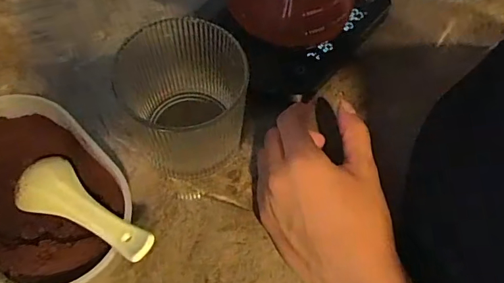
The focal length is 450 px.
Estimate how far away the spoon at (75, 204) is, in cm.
28.6
